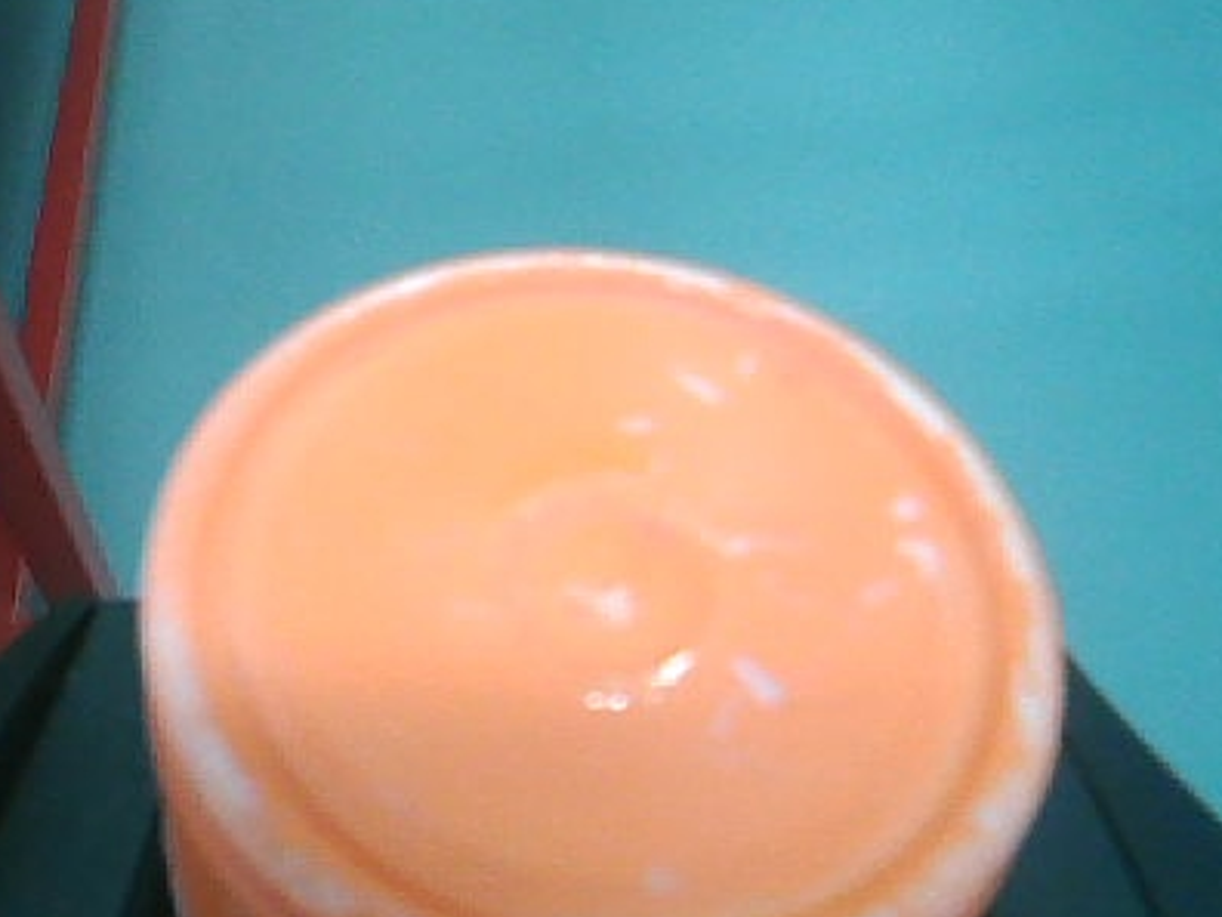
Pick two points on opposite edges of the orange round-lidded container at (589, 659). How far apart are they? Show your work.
Real span ≈ 5.1 cm
Endpoints: (143, 659), (1063, 659)
Span in the image = 1063 − 143 = 920 px
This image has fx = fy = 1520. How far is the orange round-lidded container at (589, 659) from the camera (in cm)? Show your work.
Depth = focal length × real span ÷ span in the image = 1520 × 5.1 ÷ 920 = 8.4 cm
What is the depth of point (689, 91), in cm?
177.3
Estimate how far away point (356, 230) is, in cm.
164.3
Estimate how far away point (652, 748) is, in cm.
7.9
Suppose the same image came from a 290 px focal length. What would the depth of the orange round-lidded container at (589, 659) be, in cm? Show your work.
Depth = focal length × real span ÷ span in the image = 290 × 5.1 ÷ 920 = 1.6 cm
